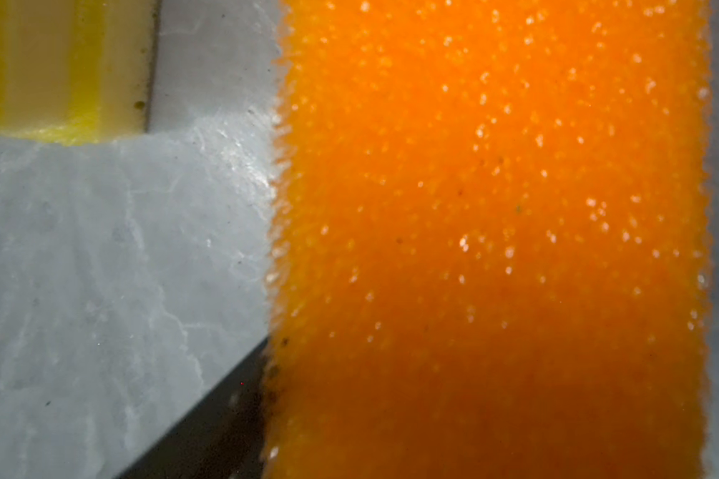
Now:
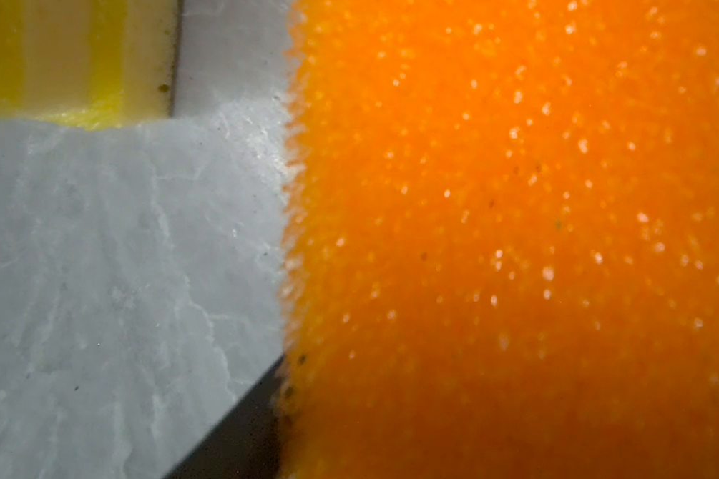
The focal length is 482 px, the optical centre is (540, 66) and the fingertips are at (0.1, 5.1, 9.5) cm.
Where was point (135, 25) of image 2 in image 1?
[113, 44]
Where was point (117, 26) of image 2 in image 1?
[95, 46]
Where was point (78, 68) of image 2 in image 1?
[57, 86]
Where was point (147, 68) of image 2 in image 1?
[123, 85]
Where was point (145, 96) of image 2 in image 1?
[122, 113]
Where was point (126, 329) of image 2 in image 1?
[99, 342]
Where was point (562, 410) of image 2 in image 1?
[522, 374]
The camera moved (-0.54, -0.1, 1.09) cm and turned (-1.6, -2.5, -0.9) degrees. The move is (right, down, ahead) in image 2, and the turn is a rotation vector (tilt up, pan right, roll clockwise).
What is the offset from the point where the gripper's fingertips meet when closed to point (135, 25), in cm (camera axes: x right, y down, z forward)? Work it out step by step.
Match in image 1: (113, 44)
Lens distortion: small
Without the rotation = (113, 44) rotated by (1.6, 2.5, 0.9) degrees = (149, 25)
Shift in x = 149 - 135 = 14 px
Pixels from centre = 149 - 540 = -391 px
Depth = (focal length * move right - pixels from centre * move ahead) / shift = (482 * (-0.54) - (-391) * 1.09) / 14 = (-260.28 - (-426.19)) / 14 = 165.91 / 14 = 11.9 cm
Right of the camera = (x - centre x) * depth / focal length = (135 - 540) * 11.9 / 482 = -10.0 cm
Down from the camera = (y - centre y) * depth / focal length = (25 - 66) * 11.9 / 482 = -1.0 cm
From the fingertips = (right, down, depth) - fingertips = (-10.0, -1.0, 11.9) - (0.1, 5.1, 9.5) = (-10.1, -6.1, 2.4) cm
Between the fingers? no
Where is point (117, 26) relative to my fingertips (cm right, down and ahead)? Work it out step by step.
Match in image 1: (95, 46)
Lens distortion: small
Without the rotation = (95, 46) rotated by (1.6, 2.5, 0.9) degrees = (132, 27)
Shift in x = 132 - 117 = 15 px
Pixels from centre = 132 - 540 = -408 px
Depth = (focal length * move right - pixels from centre * move ahead) / shift = (482 * (-0.54) - (-408) * 1.09) / 15 = (-260.28 - (-444.72)) / 15 = 184.44 / 15 = 12.3 cm
Right of the camera = (x - centre x) * depth / focal length = (117 - 540) * 12.3 / 482 = -10.8 cm
Down from the camera = (y - centre y) * depth / focal length = (26 - 66) * 12.3 / 482 = -1.0 cm
From the fingertips = (right, down, depth) - fingertips = (-10.8, -1.0, 12.3) - (0.1, 5.1, 9.5) = (-10.9, -6.1, 2.8) cm
Between the fingers? no
